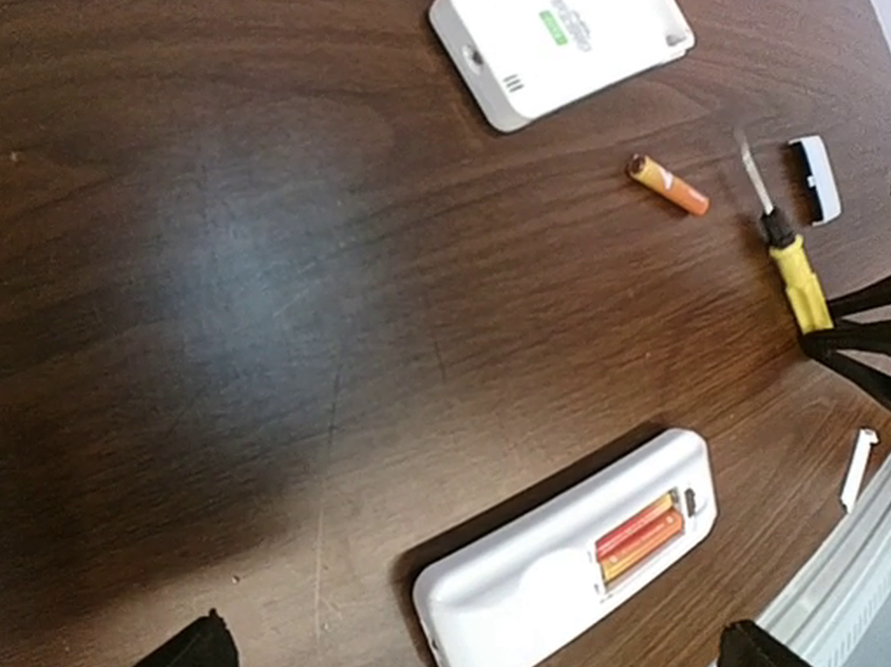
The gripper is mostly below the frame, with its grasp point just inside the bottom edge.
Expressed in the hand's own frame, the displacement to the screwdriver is 0.162 meters right, 0.027 meters up and 0.212 meters forward.
